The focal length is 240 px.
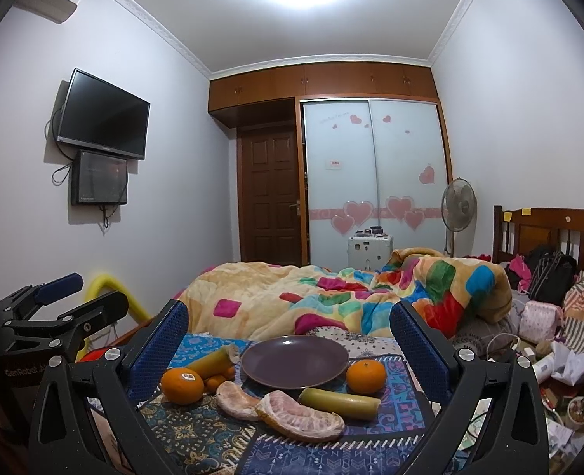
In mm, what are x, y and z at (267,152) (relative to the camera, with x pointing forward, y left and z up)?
(2924, 312, 1081)

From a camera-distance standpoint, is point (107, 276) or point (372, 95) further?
point (372, 95)

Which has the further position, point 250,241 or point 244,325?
point 250,241

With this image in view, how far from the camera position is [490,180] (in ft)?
4.306

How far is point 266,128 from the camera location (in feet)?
9.508

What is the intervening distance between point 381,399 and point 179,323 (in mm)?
327

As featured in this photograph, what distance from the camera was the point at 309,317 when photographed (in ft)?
2.131

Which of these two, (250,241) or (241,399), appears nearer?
(241,399)

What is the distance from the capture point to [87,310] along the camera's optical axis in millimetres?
96

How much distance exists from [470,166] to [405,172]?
65.8 centimetres

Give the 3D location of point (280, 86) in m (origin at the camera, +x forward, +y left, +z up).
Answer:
(2.176, 0.115, 1.596)

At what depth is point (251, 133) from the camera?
2941mm

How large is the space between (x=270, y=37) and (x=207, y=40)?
606 millimetres

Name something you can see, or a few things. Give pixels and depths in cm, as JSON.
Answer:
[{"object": "orange", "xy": [183, 385], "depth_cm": 26.8}, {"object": "empty plate", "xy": [295, 362], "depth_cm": 40.3}]

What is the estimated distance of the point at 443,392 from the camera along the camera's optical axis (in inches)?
2.25

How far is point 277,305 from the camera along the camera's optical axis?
0.781m

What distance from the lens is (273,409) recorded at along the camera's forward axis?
0.805 ft

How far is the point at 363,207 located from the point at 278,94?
4.767 ft
